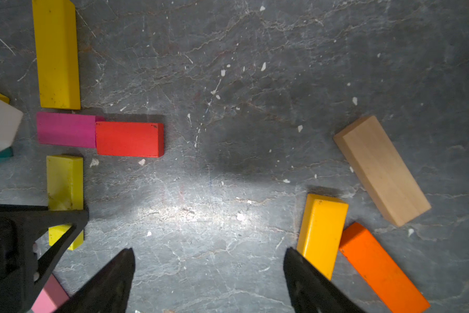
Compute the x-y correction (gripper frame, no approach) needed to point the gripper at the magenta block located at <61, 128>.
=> 144 mm left; 36 mm up.
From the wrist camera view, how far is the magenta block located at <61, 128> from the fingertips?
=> About 176 mm.
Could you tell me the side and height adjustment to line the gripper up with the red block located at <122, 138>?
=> 85 mm left; 30 mm up.
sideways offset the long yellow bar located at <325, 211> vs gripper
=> 98 mm right.
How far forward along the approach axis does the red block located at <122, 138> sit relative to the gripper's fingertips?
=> About 87 mm.
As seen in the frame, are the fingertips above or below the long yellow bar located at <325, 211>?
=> Below.
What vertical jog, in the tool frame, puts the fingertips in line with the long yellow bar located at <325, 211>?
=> 22 mm down.
